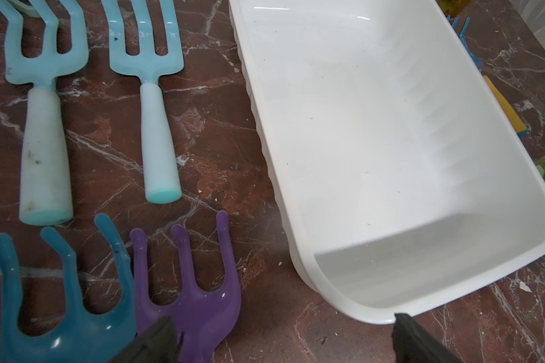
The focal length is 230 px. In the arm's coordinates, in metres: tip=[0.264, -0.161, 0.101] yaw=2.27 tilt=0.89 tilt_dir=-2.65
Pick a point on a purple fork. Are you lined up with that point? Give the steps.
Purple fork: at (203, 312)
Spot straight below the gripper: (254, 313)
Gap right in the image ≈ -0.039 m
Gap up in the image ≈ 0.002 m
Image right, in the arm's axes = (cos(yaw), sin(yaw)) = (cos(2.27), sin(2.27)) = (-0.644, 0.765)
Image up, in the arm's axes = (-sin(yaw), cos(yaw)) = (-0.765, -0.644)
Move = gap right × image right + gap up × image up = -0.039 × (-0.644, 0.765) + 0.002 × (-0.765, -0.644) = (0.024, -0.031) m
Goal = tip + move = (0.264, -0.161) + (0.024, -0.031) = (0.288, -0.192) m
Length of the move = √(0.024² + (-0.031)²) = 0.039 m
Lined up (within 0.02 m)? 0.039 ≥ 0.02, so no
